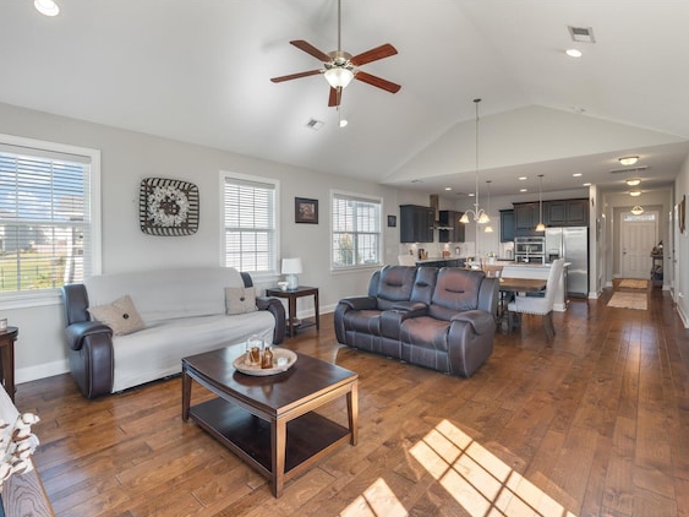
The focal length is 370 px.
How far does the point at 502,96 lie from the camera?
216 inches

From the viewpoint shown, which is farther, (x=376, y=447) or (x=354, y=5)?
(x=354, y=5)

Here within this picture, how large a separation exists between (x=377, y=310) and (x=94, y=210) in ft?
11.2

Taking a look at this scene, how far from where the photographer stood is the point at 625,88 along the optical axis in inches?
147

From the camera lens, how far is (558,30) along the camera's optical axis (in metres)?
2.96

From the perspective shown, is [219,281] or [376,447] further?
[219,281]

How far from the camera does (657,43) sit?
2695 millimetres

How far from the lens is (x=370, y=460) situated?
2.25 m

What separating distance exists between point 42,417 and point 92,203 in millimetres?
2217

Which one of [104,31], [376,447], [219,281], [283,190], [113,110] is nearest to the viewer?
[376,447]

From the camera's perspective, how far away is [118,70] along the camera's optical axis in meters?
3.60

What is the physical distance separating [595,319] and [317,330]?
4.64 metres

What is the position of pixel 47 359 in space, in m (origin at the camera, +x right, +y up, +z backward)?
(-3.02, -1.03, -3.84)

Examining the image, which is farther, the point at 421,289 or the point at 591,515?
the point at 421,289

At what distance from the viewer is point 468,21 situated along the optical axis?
364 centimetres

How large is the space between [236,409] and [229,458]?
488 mm

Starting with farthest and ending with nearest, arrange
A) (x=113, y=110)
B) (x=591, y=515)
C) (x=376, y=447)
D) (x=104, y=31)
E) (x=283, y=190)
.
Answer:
1. (x=283, y=190)
2. (x=113, y=110)
3. (x=104, y=31)
4. (x=376, y=447)
5. (x=591, y=515)

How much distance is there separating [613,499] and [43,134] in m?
5.43

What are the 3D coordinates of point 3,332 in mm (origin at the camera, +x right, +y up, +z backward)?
(-2753, -599, -3065)

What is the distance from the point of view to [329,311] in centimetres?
686

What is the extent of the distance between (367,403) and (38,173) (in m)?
3.94

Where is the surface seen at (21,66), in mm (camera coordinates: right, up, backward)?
(-2806, 1667, -3292)

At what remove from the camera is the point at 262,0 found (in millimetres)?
3350
